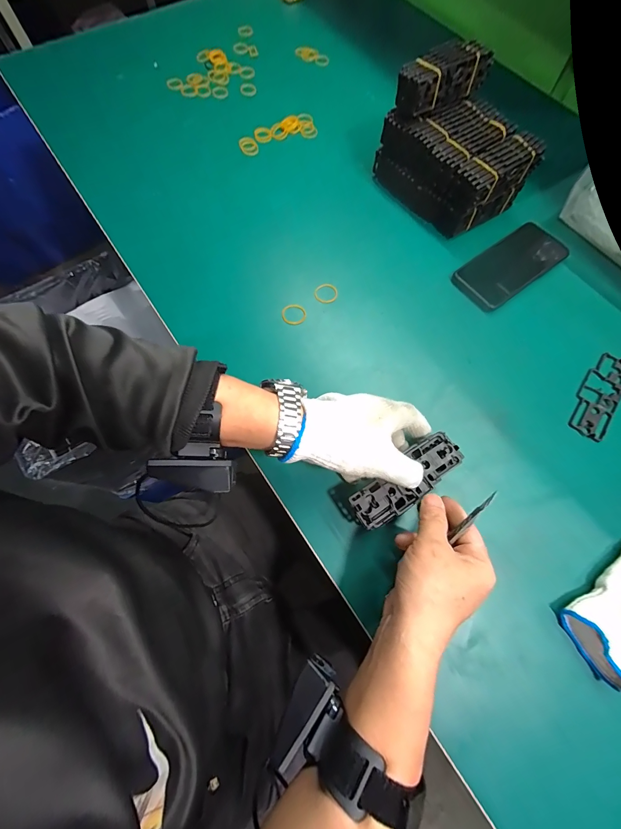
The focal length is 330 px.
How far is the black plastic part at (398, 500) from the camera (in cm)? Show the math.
Edges: (356, 522), (452, 443)
True size: about 12.7 cm
Size in pixels = sqrt((452 - 356)^2 + (522 - 443)^2) = 124 px
Depth = focal length * true size / size in pixels = 330 * 12.7 / 124 = 33.8 cm
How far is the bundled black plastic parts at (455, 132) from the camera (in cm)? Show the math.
Edges: (404, 64), (491, 218)
True size: about 24.7 cm
Size in pixels = sqrt((491 - 404)^2 + (218 - 64)^2) = 177 px
Depth = focal length * true size / size in pixels = 330 * 24.7 / 177 = 46.1 cm
